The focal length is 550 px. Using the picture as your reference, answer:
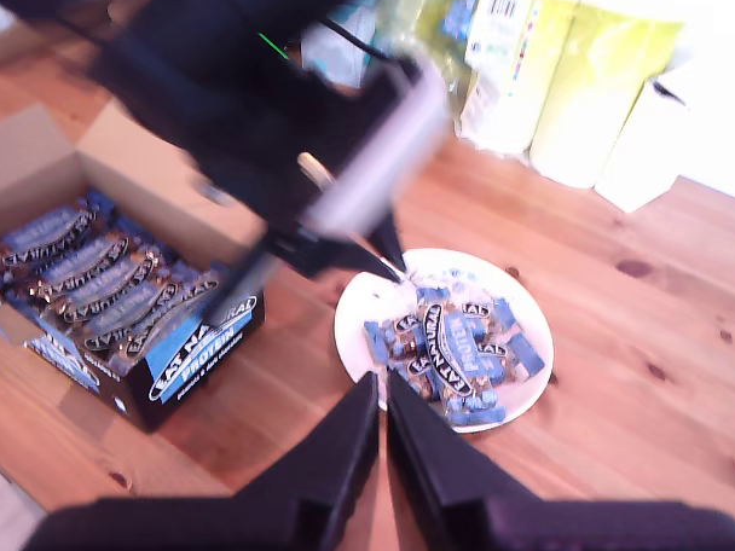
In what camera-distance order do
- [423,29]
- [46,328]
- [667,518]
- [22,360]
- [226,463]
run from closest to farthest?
[667,518] < [46,328] < [226,463] < [22,360] < [423,29]

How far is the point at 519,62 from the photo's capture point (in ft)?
2.06

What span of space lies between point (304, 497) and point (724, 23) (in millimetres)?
735

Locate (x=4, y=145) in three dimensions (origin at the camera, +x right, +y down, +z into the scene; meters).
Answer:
(-0.318, -0.114, 0.483)

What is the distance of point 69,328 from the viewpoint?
0.46 metres

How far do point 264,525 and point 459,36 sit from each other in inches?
26.84

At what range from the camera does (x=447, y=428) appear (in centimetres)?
10.0

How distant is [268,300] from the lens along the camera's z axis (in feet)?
1.76

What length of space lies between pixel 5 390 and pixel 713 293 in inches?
27.14

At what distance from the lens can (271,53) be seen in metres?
0.21

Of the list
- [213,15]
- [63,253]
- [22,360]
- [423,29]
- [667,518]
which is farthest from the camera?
[423,29]

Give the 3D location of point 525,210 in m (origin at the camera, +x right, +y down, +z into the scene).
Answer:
(0.191, -0.078, 0.660)

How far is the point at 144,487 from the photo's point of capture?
1.338ft

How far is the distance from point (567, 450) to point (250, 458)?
25.8 cm

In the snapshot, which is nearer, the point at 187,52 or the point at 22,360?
the point at 187,52

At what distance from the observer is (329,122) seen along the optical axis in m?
0.24

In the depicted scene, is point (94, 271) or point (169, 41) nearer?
point (169, 41)

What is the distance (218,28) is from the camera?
0.645 ft

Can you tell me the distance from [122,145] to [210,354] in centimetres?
21.3

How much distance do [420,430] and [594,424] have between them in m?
0.43

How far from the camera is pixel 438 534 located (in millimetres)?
74

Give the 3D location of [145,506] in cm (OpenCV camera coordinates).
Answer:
(-2.3, 2.4, 5.7)

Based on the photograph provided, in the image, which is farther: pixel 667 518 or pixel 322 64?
pixel 322 64
